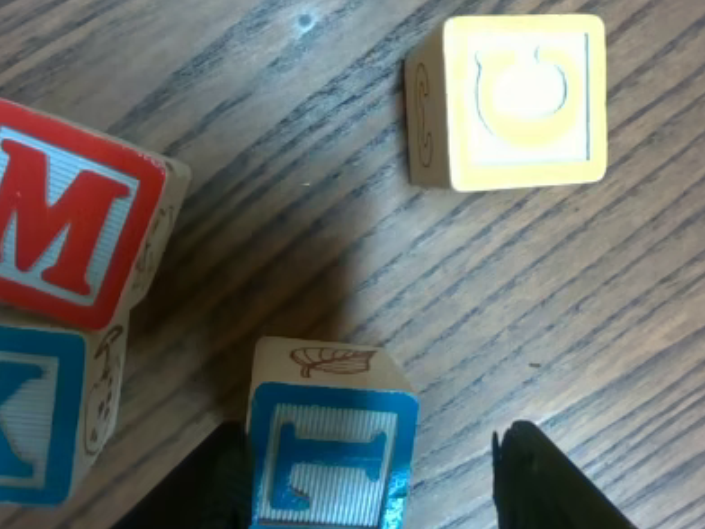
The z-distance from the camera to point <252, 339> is 133 millimeters.
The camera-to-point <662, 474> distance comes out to 150 millimeters.
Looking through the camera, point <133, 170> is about 95 millimeters away.
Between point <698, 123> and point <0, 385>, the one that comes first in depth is point <0, 385>.
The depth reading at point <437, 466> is 142 millimeters.
